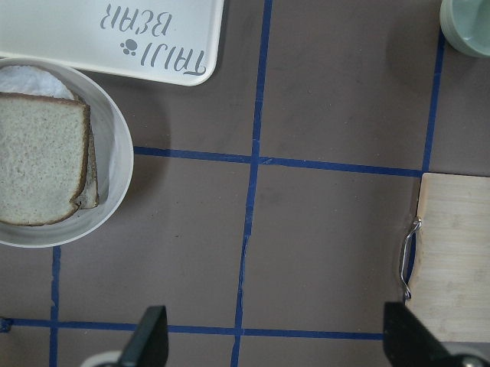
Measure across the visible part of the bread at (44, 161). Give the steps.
Physical size ≈ 14.4 cm
Edge pixels: (44, 96), (44, 223)
Size in the image = 223 − 96 = 127 px
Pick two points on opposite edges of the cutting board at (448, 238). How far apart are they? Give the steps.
Physical size ≈ 24.0 cm
Edge pixels: (448, 174), (448, 341)
Size in the image = 341 − 174 = 167 px
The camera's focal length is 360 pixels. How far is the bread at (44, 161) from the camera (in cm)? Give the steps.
Distance = focal length × physical size ÷ size in the image = 360 × 14.4 ÷ 127 = 40.8 cm
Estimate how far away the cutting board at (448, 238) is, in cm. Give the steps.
Distance = focal length × physical size ÷ size in the image = 360 × 24.0 ÷ 167 = 51.7 cm
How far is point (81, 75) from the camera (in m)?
0.387
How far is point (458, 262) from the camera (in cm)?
49.7
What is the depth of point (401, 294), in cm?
50.6
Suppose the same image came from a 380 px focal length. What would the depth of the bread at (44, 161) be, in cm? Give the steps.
Distance = focal length × physical size ÷ size in the image = 380 × 14.4 ÷ 127 = 43.1 cm
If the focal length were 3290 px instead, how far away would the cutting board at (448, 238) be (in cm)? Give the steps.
Distance = focal length × physical size ÷ size in the image = 3290 × 24.0 ÷ 167 = 472.8 cm
